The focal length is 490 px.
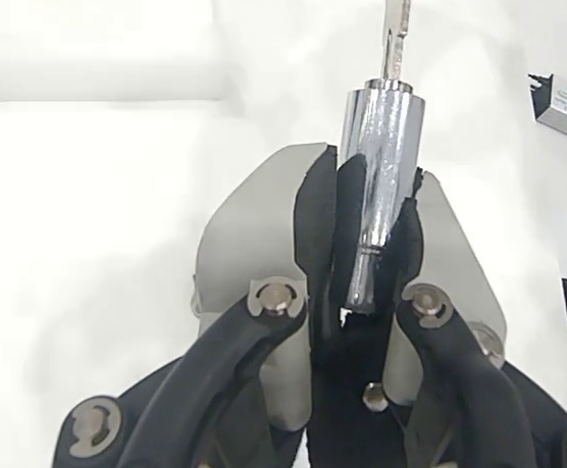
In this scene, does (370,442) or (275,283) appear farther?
(370,442)

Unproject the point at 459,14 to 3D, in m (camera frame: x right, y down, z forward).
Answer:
(0.186, -0.232, 0.485)

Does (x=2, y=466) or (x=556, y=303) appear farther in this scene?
(x=556, y=303)

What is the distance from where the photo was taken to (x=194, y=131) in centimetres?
37.5

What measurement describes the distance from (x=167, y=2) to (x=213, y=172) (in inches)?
6.31

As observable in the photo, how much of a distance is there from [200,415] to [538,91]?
1511 mm

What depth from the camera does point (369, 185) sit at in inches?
4.15

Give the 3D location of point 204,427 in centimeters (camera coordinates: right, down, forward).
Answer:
(-1.1, 2.7, 7.2)

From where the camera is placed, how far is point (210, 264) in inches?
3.36

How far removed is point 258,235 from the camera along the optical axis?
0.274 feet

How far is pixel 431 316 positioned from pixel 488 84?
0.443 metres

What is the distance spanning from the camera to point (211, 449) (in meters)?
0.074

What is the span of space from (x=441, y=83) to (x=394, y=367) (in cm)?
41.3

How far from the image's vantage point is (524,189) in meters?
0.414

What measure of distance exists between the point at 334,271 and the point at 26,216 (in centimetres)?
28.6

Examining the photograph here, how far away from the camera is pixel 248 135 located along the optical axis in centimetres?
38.2

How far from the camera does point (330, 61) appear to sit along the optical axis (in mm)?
427

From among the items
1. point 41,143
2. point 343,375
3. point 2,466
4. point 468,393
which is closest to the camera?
point 468,393

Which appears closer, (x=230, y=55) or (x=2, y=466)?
(x=2, y=466)

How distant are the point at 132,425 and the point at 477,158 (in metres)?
0.403

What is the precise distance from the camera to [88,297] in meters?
0.317

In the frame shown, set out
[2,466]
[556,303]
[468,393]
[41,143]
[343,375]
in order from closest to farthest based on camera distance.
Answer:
[468,393] → [343,375] → [2,466] → [41,143] → [556,303]

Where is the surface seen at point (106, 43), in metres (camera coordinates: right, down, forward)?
(-0.124, -0.133, 0.337)
